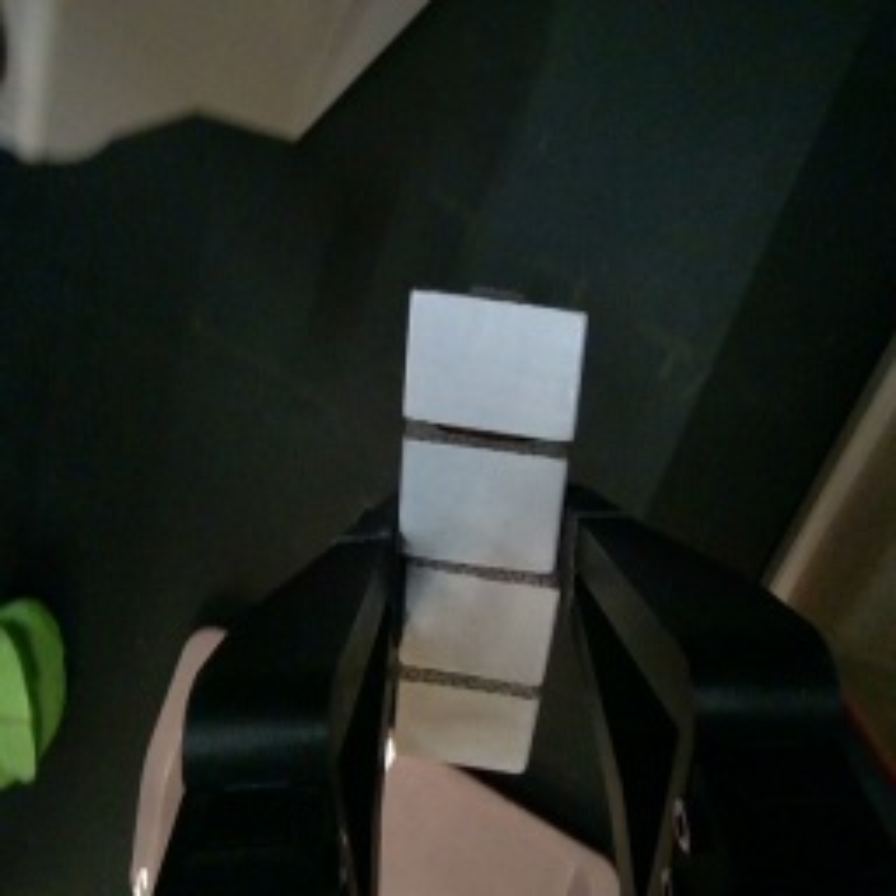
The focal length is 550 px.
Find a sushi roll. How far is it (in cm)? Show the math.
Pixel: (488, 397)
Endpoints: (400, 524), (557, 540)
Span in pixels = sqrt((557 - 400)**2 + (540 - 524)**2) = 158 px
Real span ~ 3.3 cm
Distance from the camera = focal length * real span / span in pixels = 550 * 3.3 / 158 = 11.5 cm
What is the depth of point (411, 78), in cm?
18.8
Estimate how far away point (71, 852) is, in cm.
28.7
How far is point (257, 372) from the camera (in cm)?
21.8
